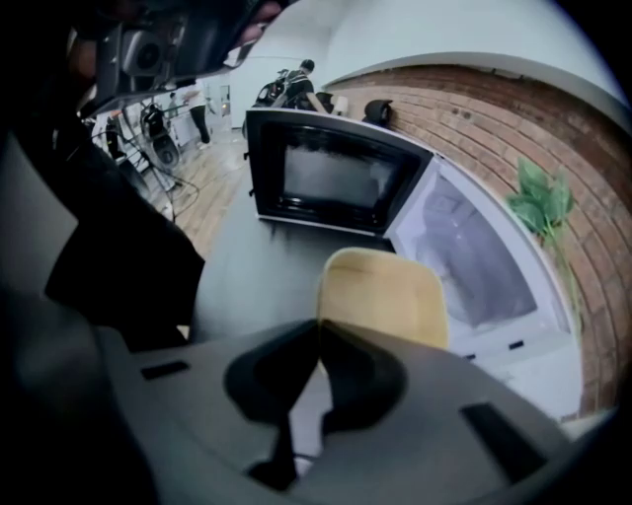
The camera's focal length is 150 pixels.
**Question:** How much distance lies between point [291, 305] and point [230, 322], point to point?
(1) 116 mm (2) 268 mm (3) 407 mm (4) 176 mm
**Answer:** 1

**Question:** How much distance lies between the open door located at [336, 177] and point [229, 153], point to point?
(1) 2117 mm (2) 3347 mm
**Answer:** 2

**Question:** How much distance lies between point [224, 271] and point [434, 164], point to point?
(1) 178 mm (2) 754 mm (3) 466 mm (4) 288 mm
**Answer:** 3

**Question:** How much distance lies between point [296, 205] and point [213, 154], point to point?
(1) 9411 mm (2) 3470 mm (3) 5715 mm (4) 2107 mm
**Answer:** 2

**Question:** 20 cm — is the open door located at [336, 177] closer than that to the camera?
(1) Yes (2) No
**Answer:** 2

